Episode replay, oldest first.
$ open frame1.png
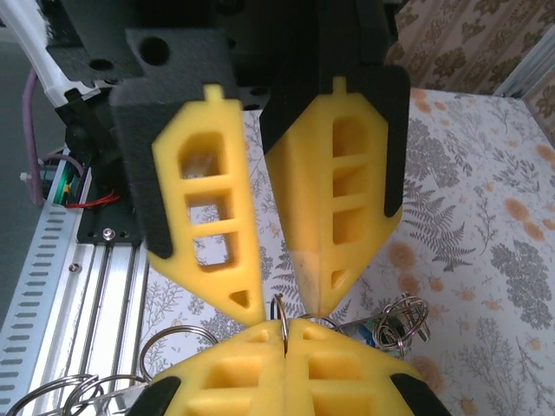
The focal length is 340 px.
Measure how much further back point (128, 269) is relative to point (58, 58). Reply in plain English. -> Compared with point (58, 58), point (128, 269) is farther from the lens by 299 millimetres.
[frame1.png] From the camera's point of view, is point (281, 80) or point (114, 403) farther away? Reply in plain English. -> Seen from the camera, of point (114, 403) and point (281, 80) the further one is point (114, 403).
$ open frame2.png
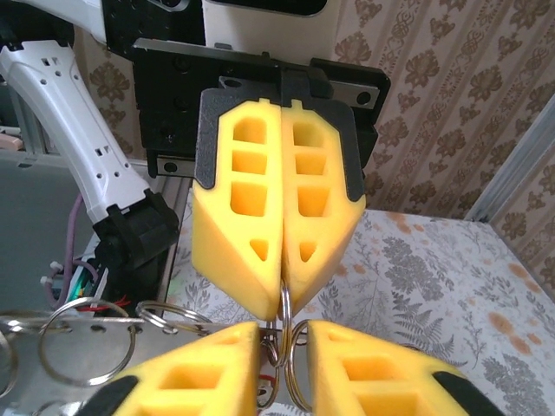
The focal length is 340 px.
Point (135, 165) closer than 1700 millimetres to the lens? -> yes
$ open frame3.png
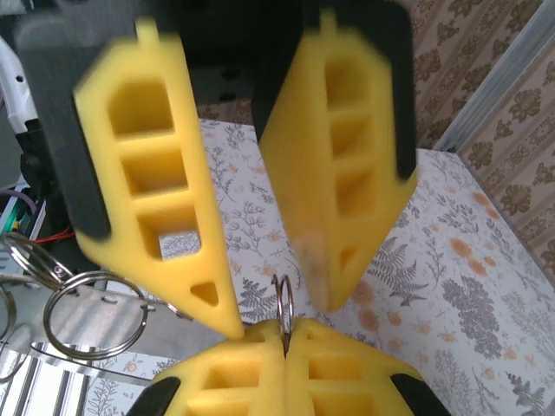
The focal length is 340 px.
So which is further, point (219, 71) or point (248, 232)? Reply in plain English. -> From the camera's viewpoint, the farther of point (219, 71) and point (248, 232) is point (248, 232).
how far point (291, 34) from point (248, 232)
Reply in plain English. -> The real-world distance between point (291, 34) and point (248, 232) is approximately 421 millimetres.
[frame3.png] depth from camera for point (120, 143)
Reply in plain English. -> The camera sees point (120, 143) at a depth of 60 millimetres.
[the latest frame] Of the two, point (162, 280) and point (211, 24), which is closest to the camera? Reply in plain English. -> Comparing point (162, 280) and point (211, 24), the smaller distance from the camera belongs to point (162, 280).
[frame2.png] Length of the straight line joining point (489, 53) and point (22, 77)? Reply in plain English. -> Point (489, 53) and point (22, 77) are 730 millimetres apart.
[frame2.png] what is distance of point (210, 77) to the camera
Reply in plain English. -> The depth of point (210, 77) is 124 millimetres.
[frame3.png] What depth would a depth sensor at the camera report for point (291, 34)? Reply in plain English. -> The camera depth at point (291, 34) is 73 millimetres.
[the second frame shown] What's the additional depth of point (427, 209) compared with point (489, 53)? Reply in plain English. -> The depth of point (427, 209) minus the depth of point (489, 53) comes out to 240 millimetres.
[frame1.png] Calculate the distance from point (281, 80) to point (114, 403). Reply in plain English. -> The 3D distance between point (281, 80) and point (114, 403) comes to 341 millimetres.
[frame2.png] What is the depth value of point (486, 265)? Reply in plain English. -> The camera is separated from point (486, 265) by 684 millimetres.
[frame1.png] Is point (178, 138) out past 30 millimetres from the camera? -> yes
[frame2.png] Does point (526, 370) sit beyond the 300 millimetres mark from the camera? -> yes
